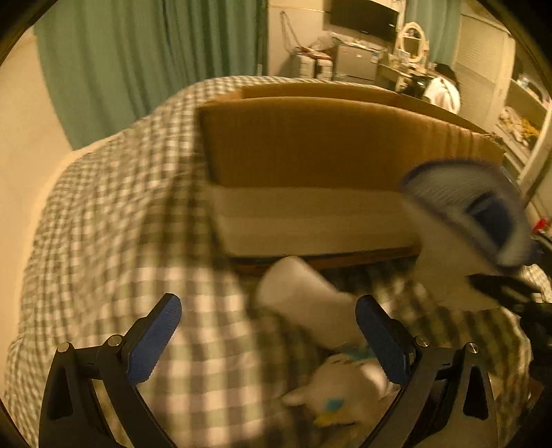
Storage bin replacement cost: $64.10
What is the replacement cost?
The replacement cost is $64.10.

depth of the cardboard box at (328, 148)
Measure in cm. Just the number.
8

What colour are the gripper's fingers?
The gripper's fingers are black.

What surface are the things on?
A checked fabric cover

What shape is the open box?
The open box is rectangular.

